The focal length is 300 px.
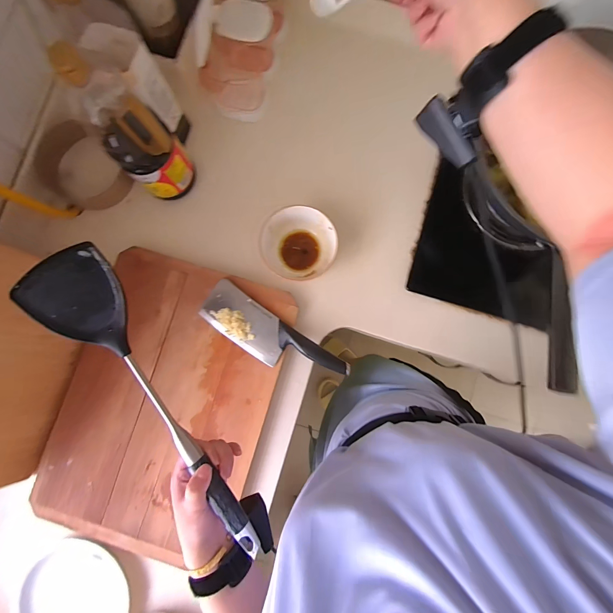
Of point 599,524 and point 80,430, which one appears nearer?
point 599,524

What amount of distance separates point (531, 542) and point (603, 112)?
0.265 meters

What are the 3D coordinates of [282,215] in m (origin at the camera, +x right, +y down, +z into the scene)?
(-0.041, -0.156, 0.515)

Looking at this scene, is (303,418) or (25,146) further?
(303,418)

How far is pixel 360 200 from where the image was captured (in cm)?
63.5

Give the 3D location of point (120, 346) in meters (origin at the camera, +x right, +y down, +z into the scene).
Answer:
(-0.211, 0.046, 0.342)

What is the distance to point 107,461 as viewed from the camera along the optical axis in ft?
1.676

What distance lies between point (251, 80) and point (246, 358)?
0.523 meters

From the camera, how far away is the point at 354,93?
2.282 ft

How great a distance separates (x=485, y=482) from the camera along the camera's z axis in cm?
20.5

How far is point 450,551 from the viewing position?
7.27 inches

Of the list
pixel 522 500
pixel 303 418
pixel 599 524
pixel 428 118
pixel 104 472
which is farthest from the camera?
pixel 303 418

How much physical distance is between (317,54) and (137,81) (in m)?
0.396

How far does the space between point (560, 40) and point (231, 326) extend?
48.1 cm

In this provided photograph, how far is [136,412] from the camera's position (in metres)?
0.519

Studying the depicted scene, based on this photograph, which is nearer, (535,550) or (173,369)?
(535,550)

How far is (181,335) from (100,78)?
37.8cm

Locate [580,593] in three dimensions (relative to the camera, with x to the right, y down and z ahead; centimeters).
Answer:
(12.6, 13.2, 13.8)

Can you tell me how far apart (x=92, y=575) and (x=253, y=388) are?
1.397 feet

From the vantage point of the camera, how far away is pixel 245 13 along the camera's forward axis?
526mm

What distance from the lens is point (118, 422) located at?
1.701 feet

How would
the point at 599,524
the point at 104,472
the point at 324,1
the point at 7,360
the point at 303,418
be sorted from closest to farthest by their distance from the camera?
the point at 599,524, the point at 324,1, the point at 7,360, the point at 104,472, the point at 303,418

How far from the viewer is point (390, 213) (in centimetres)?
60.7
